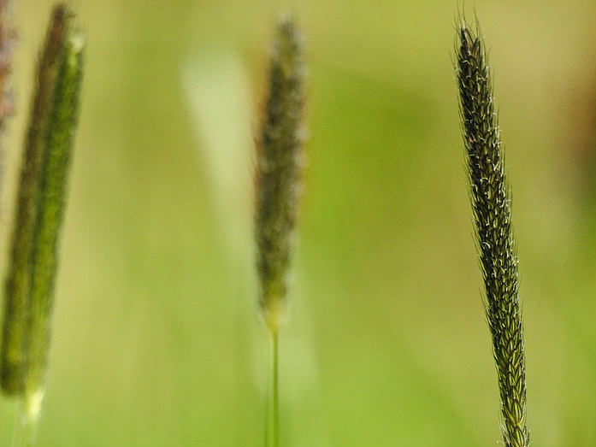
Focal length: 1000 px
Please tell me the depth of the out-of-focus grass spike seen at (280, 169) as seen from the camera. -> Around 19 cm.
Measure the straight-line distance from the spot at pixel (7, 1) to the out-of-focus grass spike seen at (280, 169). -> Around 6 cm.
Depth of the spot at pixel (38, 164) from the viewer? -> Around 17 cm.
